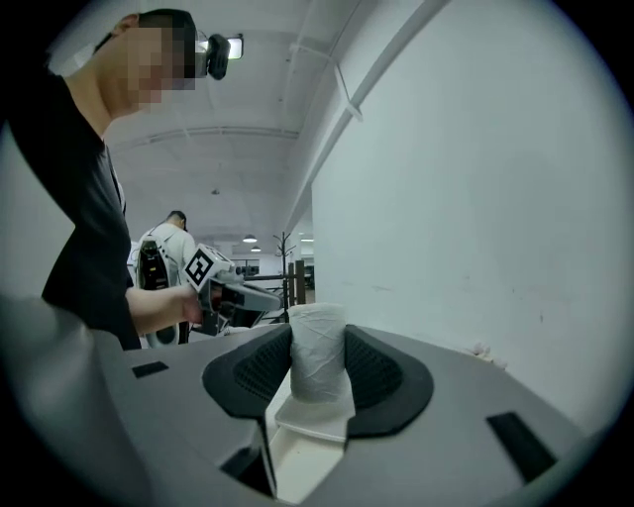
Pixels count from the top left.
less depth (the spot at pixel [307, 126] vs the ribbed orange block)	no ribbed orange block visible
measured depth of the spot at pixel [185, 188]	3.17 m
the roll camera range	0.10 m
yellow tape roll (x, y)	not in this picture
